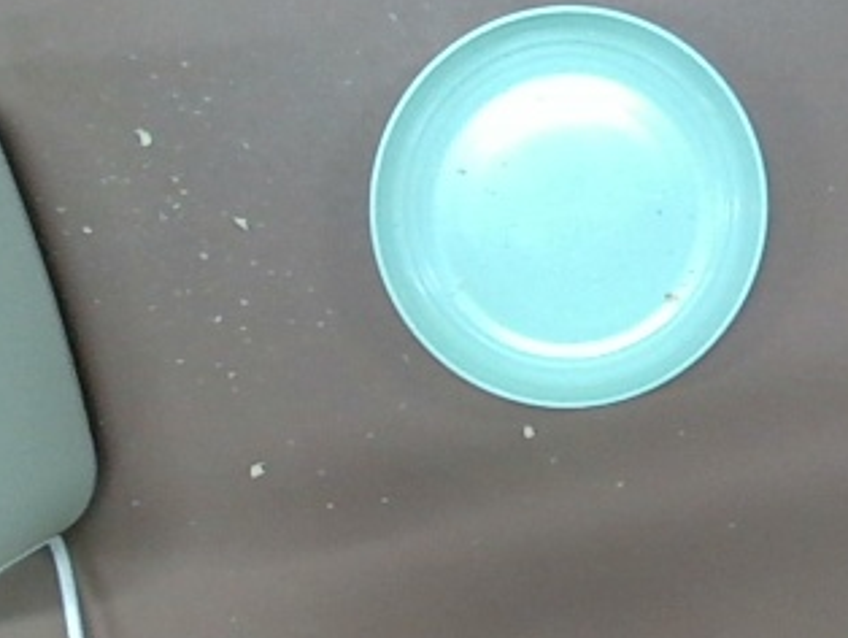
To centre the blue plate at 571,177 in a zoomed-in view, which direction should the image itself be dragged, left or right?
Left.
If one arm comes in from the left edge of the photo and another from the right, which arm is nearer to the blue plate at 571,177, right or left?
Right.
